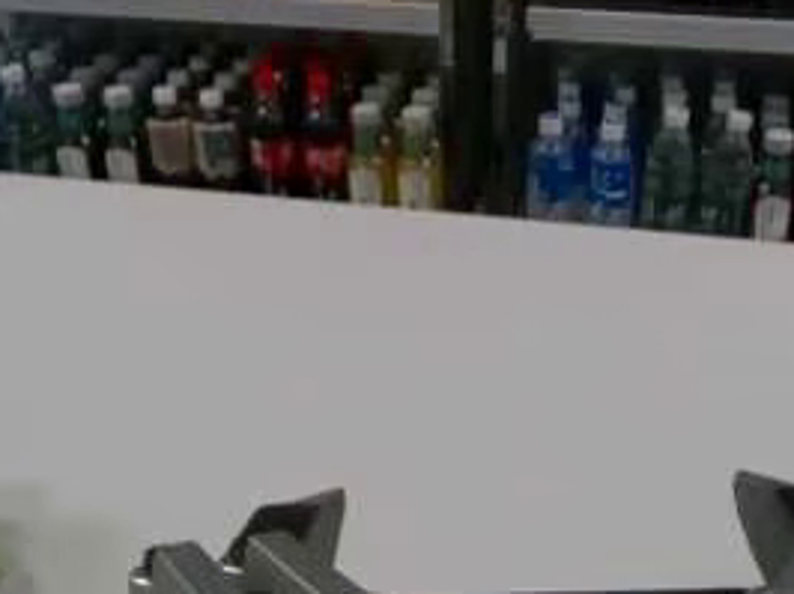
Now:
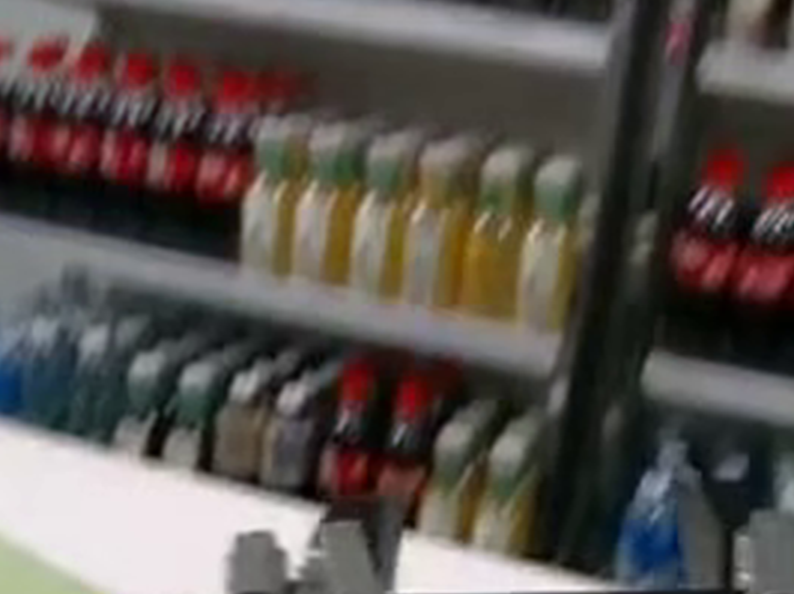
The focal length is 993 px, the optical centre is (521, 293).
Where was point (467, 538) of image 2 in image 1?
[394, 202]
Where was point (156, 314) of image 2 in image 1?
[64, 41]
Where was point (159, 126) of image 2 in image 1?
out of view
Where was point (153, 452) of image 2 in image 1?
[96, 173]
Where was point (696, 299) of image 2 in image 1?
out of view
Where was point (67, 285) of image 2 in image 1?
out of view
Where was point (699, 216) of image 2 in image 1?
out of view
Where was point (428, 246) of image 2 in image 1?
out of view
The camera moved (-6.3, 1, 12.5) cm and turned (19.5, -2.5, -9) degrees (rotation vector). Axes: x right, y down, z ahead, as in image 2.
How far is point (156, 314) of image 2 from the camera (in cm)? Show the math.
Match in image 1: (64, 41)
Lens distortion: small
Corrected for the turn = (64, 41) rotated by (-19.5, 2.5, 9) degrees = (148, 323)
Disparity in y = 323 − 314 = 9 px, too small to triangulate
Depth ≈ 148.5 cm
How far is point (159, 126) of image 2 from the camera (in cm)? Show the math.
Match in image 1: out of view, so can't triangulate
Depth ≈ 127.9 cm
